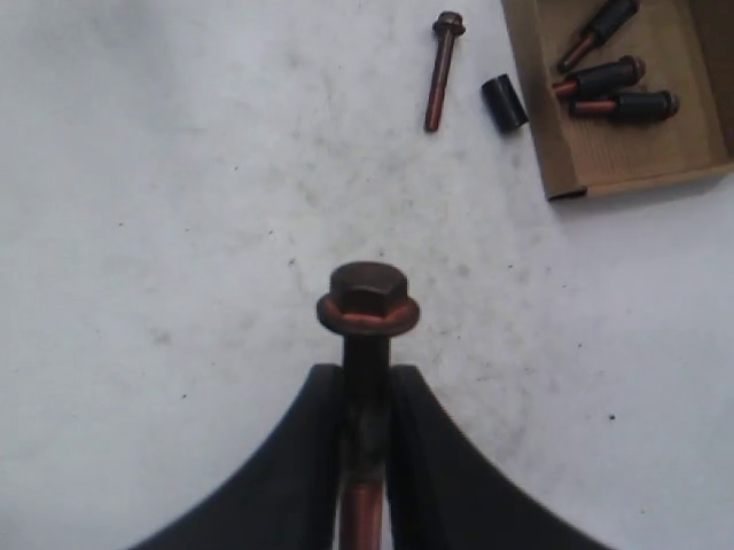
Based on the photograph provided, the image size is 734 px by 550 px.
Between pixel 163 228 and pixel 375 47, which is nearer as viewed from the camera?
pixel 163 228

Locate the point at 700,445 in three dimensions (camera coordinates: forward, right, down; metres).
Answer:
(0.374, 0.219, 0.129)

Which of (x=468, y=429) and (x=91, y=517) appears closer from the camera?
(x=91, y=517)

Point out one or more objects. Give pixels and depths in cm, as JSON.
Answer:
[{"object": "bench", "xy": [171, 228], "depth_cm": 31.3}, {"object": "bolt", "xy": [368, 301], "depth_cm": 10.2}]

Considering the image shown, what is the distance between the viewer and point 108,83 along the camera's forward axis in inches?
12.28

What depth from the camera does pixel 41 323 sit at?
295 mm

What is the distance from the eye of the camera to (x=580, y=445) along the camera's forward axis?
0.36 metres

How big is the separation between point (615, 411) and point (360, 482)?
306 mm

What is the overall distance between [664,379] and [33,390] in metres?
0.38

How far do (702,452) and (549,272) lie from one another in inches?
6.25

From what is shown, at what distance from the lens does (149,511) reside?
300mm

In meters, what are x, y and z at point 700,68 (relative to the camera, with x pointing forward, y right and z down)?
(0.400, 0.235, -0.129)

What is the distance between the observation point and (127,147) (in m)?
0.31

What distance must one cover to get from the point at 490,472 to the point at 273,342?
0.829 ft

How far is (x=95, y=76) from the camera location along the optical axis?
31.1 cm

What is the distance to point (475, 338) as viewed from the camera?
0.35m

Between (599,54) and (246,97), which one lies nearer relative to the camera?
(246,97)

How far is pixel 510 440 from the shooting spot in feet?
1.14
